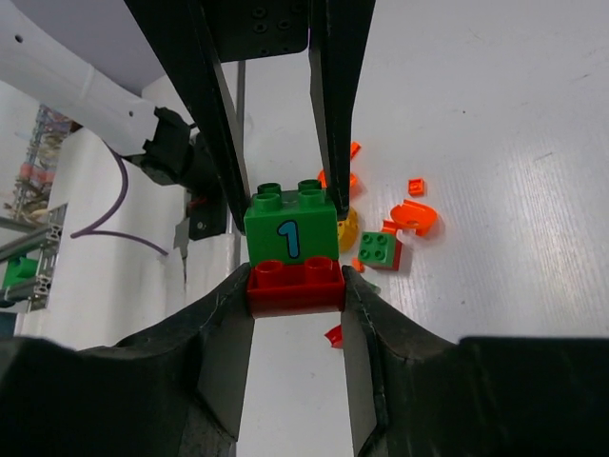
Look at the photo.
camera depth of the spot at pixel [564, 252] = 32.5 cm
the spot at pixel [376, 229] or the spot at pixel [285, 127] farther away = the spot at pixel [285, 127]
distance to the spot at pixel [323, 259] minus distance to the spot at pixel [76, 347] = -54.4 cm
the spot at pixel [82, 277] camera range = 73.6 cm
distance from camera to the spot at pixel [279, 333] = 45.3 cm
